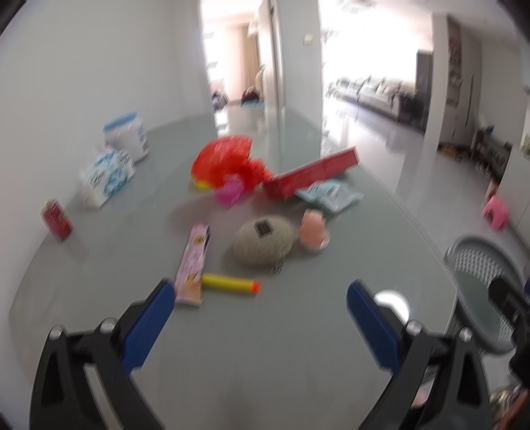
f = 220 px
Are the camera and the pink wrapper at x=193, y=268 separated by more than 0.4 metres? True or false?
False.
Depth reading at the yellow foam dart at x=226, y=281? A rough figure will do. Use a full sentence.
The camera's distance to the yellow foam dart at x=226, y=281 comes out to 0.24 metres.
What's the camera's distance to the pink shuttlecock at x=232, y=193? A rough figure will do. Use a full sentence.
The camera is separated from the pink shuttlecock at x=232, y=193 by 0.36 metres.
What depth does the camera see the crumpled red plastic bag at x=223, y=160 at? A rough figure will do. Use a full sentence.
From where the picture was taken, the crumpled red plastic bag at x=223, y=160 is about 0.28 metres away.
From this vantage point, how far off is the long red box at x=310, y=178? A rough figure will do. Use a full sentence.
As far as I can tell, the long red box at x=310, y=178 is 0.35 metres from the camera.
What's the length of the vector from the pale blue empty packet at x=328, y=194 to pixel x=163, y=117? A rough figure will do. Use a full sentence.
Pixel x=163, y=117 lies at a distance from the pale blue empty packet at x=328, y=194 of about 1.99 metres.
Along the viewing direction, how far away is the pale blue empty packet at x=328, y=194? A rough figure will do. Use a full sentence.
The scene depth at the pale blue empty packet at x=328, y=194 is 0.31 metres.
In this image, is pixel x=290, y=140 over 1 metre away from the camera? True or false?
False.
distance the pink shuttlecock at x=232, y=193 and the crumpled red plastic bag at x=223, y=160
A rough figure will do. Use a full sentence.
The crumpled red plastic bag at x=223, y=160 lies at a distance from the pink shuttlecock at x=232, y=193 of about 0.09 metres.
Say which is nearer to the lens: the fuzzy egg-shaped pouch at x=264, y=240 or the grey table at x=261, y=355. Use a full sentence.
Between the fuzzy egg-shaped pouch at x=264, y=240 and the grey table at x=261, y=355, the one more in the foreground is the grey table.
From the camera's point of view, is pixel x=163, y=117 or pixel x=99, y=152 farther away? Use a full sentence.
Measured from the camera, the farther of pixel x=99, y=152 and pixel x=163, y=117 is pixel x=163, y=117.
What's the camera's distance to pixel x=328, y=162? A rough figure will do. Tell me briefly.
The distance from the camera to pixel x=328, y=162 is 0.37 metres.
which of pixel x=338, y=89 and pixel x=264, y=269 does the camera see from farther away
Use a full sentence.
From the camera's viewpoint, the farther of pixel x=338, y=89 and pixel x=264, y=269 is pixel x=338, y=89.
